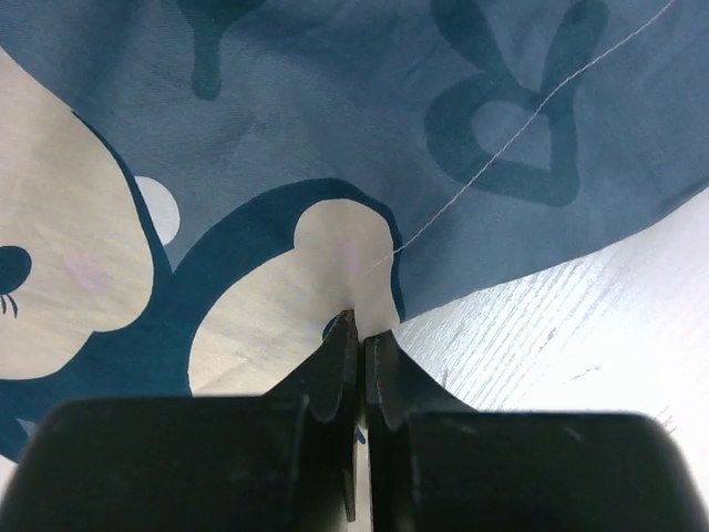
For the spot at (500, 145) versus the spot at (469, 505), closer to the camera is the spot at (469, 505).
In this image, the depth of the spot at (308, 336) is roughly 15.4 cm.
The distance between the camera and the spot at (358, 144) comes out to 13.1 cm.
